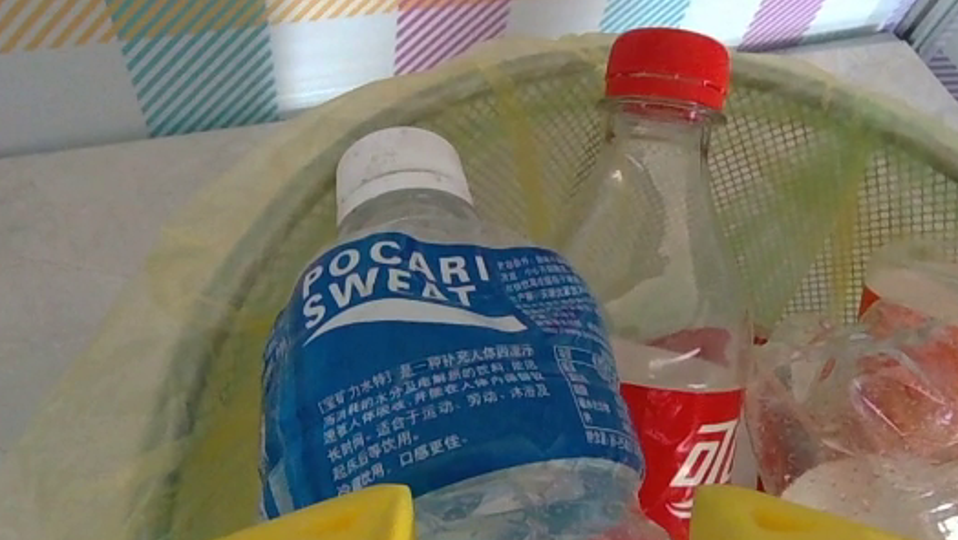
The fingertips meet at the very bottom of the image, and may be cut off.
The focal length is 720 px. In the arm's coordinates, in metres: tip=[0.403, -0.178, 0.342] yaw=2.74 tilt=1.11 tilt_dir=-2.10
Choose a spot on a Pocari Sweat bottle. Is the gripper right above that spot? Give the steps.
Pocari Sweat bottle: at (441, 363)
Spot straight below the gripper: (541, 537)
Gap right in the image ≈ -0.016 m
Gap up in the image ≈ 0.025 m
Image right, in the arm's axes = (cos(yaw), sin(yaw)) = (cos(2.74), sin(2.74)) = (-0.920, 0.391)
Image up, in the arm's axes = (-sin(yaw), cos(yaw)) = (-0.391, -0.920)
Move = gap right × image right + gap up × image up = -0.016 × (-0.920, 0.391) + 0.025 × (-0.391, -0.920) = (0.005, -0.029) m
Target = tip + move = (0.403, -0.178) + (0.005, -0.029) = (0.408, -0.207) m
Distance to move = √(0.005² + (-0.029)²) = 0.029 m
Lined up (within 0.02 m)? 0.029 ≥ 0.02, so no
